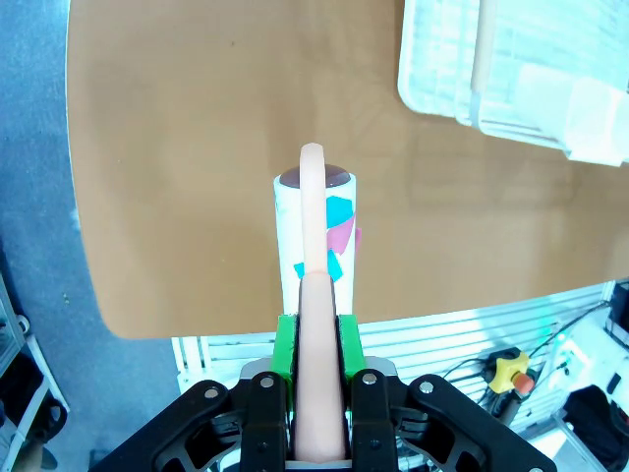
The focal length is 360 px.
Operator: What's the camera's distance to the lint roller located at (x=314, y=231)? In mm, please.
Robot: 157 millimeters
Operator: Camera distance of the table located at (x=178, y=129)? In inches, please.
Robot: 13.3 inches
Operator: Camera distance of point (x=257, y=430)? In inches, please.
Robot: 3.4 inches
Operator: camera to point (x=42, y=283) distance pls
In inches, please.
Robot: 47.7 inches
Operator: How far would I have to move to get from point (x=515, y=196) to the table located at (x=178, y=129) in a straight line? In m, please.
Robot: 0.436 meters
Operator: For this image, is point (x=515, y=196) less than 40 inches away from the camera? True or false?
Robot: true
